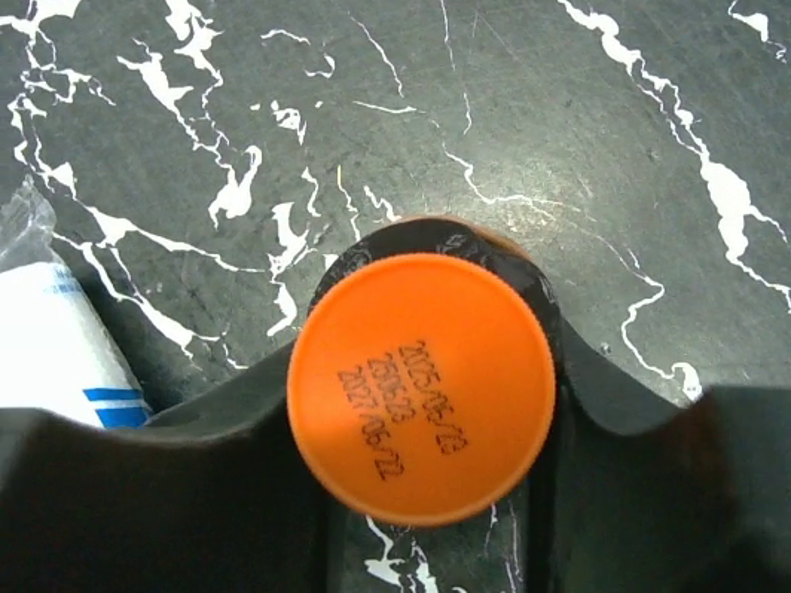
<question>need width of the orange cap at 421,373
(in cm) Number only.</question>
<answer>3.4</answer>
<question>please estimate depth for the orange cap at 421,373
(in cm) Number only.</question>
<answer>7.3</answer>
